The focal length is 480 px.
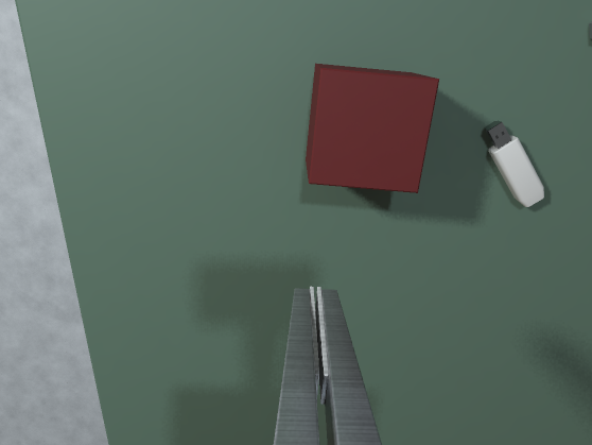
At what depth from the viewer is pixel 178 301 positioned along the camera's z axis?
0.967 feet

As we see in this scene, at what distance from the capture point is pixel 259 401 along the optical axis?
32.2 cm

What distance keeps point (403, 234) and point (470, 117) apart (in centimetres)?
7.4

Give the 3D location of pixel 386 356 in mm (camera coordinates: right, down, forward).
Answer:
(59, 86, 310)

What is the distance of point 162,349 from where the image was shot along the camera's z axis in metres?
0.31

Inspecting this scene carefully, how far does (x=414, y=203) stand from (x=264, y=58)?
0.11 m

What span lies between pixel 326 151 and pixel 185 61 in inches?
3.67

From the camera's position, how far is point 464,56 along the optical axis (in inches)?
9.74

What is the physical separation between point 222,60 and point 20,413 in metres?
1.59

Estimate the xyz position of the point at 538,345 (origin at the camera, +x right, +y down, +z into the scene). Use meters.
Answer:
(0.155, 0.079, 0.309)

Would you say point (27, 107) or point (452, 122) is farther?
point (27, 107)

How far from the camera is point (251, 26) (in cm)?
24.1

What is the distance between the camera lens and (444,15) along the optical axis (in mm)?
240

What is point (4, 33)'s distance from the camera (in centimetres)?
108.0

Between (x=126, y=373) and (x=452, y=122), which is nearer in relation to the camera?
(x=452, y=122)

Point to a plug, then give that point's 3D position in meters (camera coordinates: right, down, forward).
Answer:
[515,165], at (0.117, -0.031, 0.257)

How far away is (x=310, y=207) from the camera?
0.28 metres

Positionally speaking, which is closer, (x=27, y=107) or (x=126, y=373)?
(x=126, y=373)

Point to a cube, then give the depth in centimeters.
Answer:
(369, 127), 20.9 centimeters
